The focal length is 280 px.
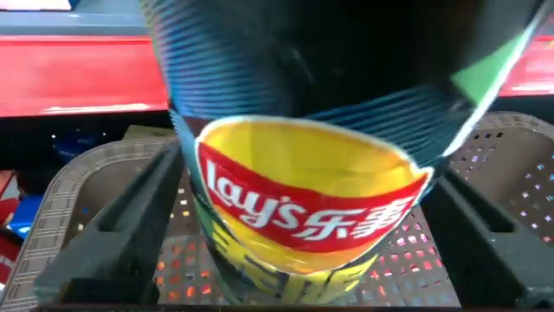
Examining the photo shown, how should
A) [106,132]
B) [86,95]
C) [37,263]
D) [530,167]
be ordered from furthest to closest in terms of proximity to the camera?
[106,132], [530,167], [86,95], [37,263]

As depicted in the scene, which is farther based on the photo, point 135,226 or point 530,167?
point 530,167

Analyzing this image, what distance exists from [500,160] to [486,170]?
13 mm

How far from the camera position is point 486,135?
0.233m

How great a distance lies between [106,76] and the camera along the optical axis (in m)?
0.160

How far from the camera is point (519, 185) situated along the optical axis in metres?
0.242

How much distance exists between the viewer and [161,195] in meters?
0.092

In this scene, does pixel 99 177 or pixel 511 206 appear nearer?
pixel 99 177

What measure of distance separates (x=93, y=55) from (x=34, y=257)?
107 millimetres

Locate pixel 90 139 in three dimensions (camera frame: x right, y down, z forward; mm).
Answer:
(-314, -25, 473)

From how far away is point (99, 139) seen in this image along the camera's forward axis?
47.5 centimetres

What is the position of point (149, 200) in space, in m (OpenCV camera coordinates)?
(-0.038, 0.014, 0.084)

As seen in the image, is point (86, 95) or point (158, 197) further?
point (86, 95)

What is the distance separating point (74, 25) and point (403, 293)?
28.1 centimetres

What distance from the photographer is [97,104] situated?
0.164 meters

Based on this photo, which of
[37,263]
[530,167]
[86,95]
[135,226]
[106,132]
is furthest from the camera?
[106,132]

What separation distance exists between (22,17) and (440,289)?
0.331 m

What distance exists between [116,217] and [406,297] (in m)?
0.215

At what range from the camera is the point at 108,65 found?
0.519 feet

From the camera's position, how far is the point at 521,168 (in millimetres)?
239

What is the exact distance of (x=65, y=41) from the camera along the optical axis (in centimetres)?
15.4

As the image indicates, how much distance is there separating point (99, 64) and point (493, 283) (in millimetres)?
196

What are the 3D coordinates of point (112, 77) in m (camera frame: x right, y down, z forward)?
(-0.094, -0.044, 0.160)
